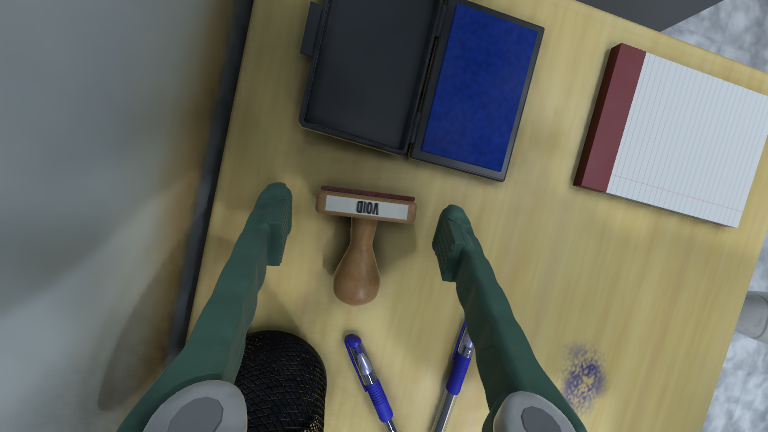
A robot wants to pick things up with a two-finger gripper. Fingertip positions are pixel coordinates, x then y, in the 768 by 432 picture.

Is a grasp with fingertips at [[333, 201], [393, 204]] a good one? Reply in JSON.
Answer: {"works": false, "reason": "too_narrow"}

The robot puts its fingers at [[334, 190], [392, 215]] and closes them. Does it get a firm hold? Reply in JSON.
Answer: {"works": false, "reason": "too_narrow"}

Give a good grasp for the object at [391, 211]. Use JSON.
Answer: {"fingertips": [[361, 231], [367, 174]]}

